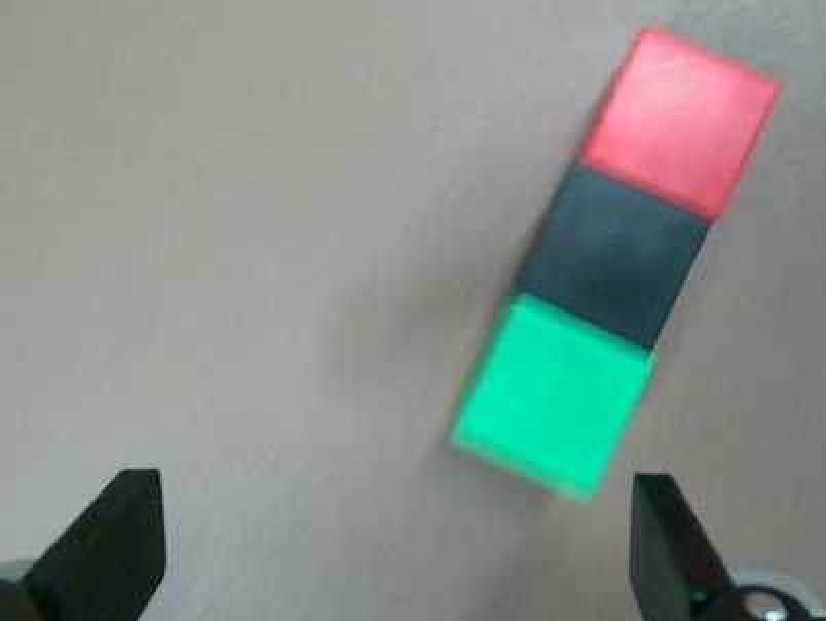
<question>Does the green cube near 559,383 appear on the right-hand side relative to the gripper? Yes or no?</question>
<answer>Yes</answer>
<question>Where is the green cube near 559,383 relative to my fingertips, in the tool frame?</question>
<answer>3.7 cm right / 2.1 cm up / 2.9 cm forward</answer>
